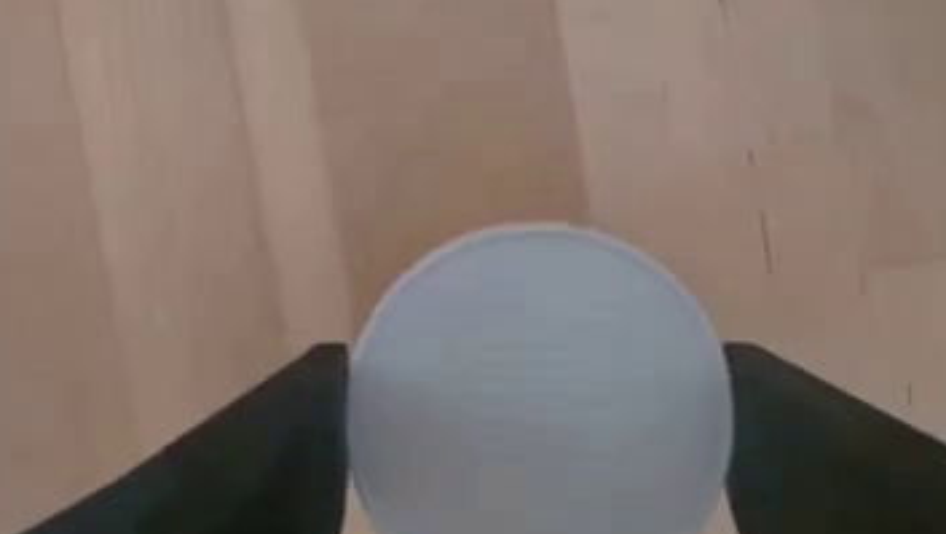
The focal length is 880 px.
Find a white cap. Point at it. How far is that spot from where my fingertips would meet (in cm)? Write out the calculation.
Where the fingertips would meet: at (525, 413), depth ≈ 10.9 cm
White cap: at (537, 366), depth ≈ 9.7 cm
Ahead = object depth - fingertip depth = 9.7 - 10.9 = -1.2 cm
Right of the fingertips ≈ 0.0 cm
Down from the fingertips ≈ -0.7 cm
Straight-line distance = √(ahead² + right² + down²) = √((-1.2)² + 0.0² + (-0.7)²) = 1.4 cm
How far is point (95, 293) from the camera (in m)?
0.167
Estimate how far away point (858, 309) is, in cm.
15.7
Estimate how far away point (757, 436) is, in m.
0.089
